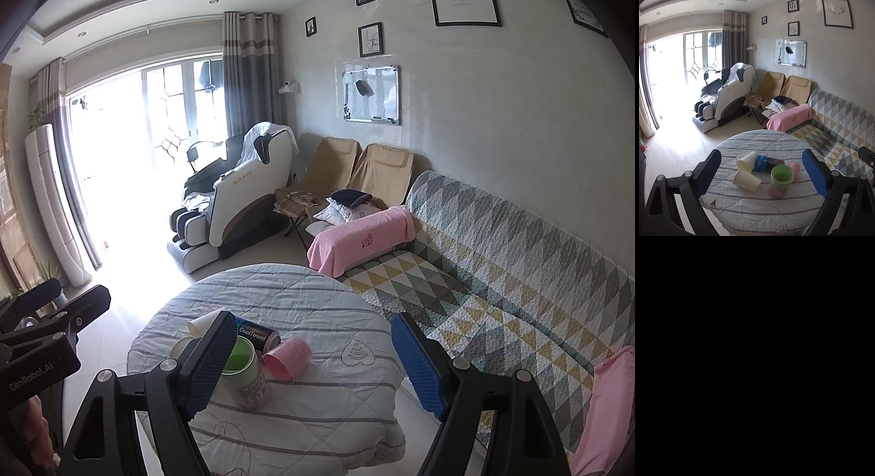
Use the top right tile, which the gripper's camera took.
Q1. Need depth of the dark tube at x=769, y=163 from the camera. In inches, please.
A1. 15.6 inches.

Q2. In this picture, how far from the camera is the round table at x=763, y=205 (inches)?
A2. 11.5 inches.

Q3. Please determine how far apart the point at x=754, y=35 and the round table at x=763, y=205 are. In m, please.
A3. 2.953 meters.

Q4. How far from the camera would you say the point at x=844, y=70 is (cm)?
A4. 98.1 centimeters.

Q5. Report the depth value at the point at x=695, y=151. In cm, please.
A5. 144.0 centimeters.

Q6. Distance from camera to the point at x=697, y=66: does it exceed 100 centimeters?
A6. Yes.

